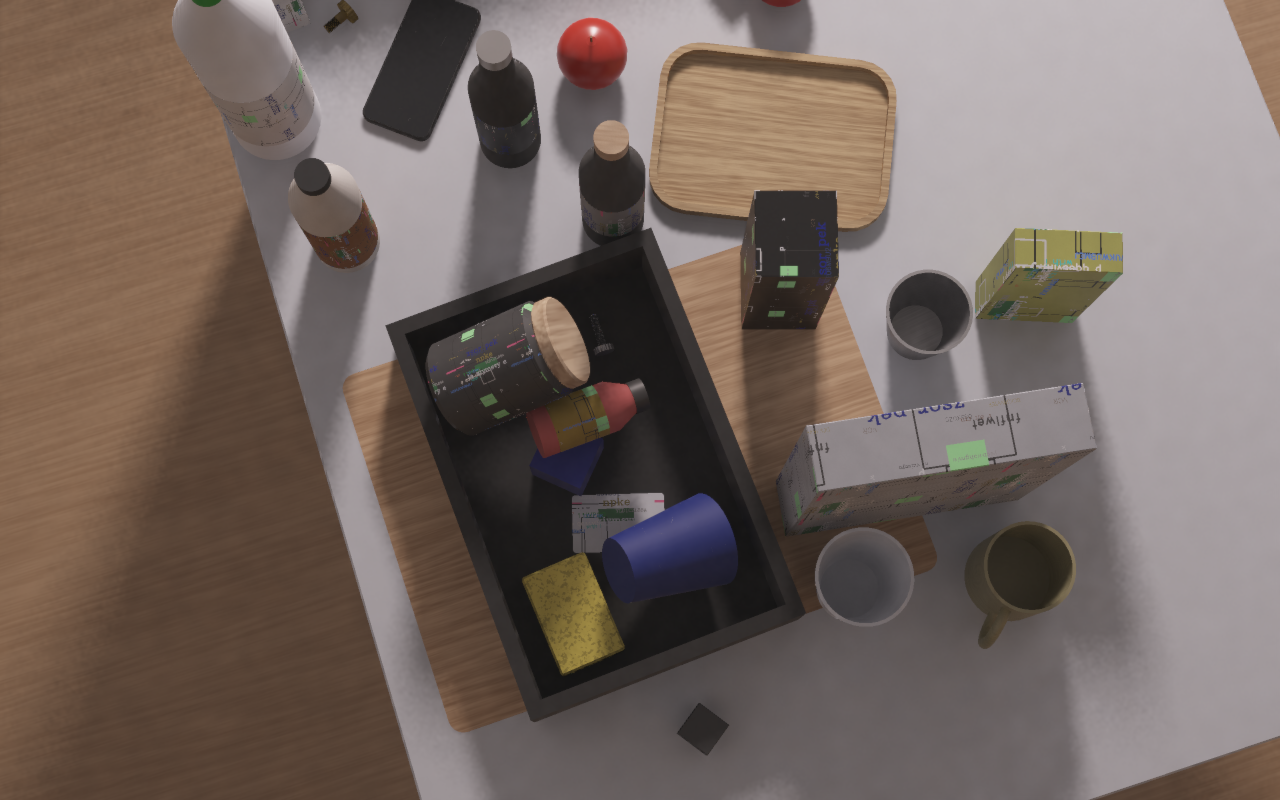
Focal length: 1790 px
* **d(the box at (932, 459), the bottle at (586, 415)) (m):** 0.34
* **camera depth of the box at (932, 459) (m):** 1.39
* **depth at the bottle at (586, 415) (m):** 1.59
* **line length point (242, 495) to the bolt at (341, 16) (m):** 0.86
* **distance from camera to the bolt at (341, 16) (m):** 1.75
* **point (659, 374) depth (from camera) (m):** 1.69
